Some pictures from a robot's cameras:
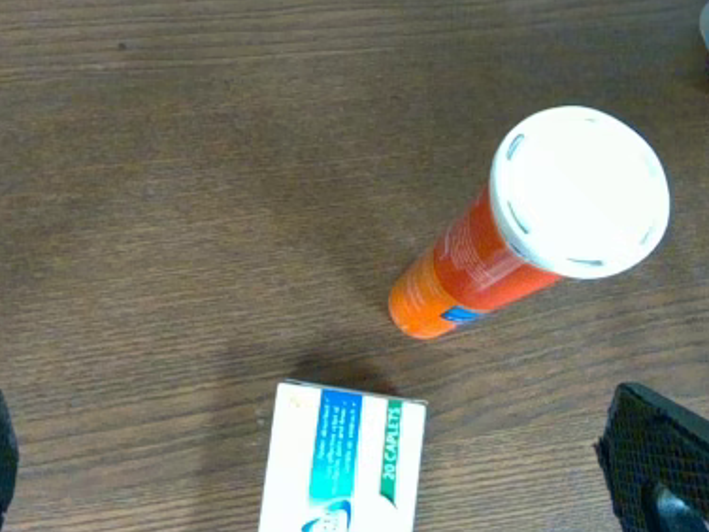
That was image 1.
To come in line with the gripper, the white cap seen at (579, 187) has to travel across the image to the left.
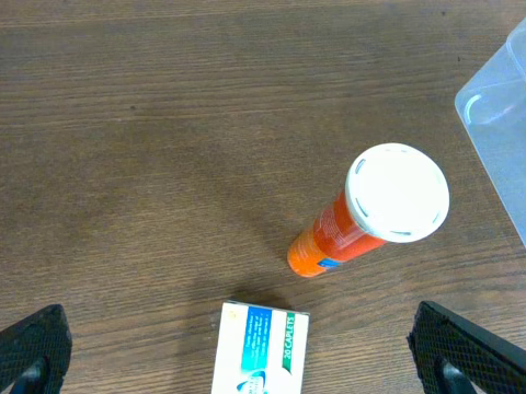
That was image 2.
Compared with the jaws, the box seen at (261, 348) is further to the right in the image.
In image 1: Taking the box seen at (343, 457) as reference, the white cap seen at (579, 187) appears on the right side in the photo.
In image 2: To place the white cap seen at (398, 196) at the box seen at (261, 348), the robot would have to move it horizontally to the left in the image.
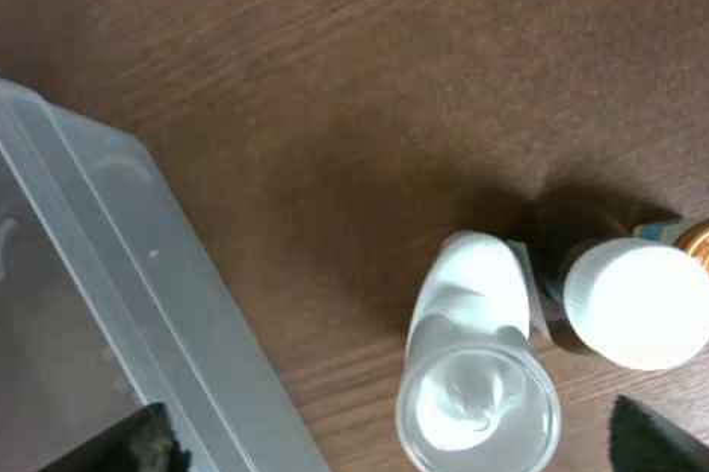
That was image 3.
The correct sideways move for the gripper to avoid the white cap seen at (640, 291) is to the left.
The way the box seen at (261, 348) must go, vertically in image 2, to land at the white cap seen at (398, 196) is up.
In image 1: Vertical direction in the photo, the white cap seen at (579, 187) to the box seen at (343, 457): down.
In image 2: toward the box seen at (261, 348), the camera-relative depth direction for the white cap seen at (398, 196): farther
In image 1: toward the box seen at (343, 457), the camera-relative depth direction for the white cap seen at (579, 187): farther
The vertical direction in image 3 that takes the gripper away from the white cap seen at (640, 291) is down.
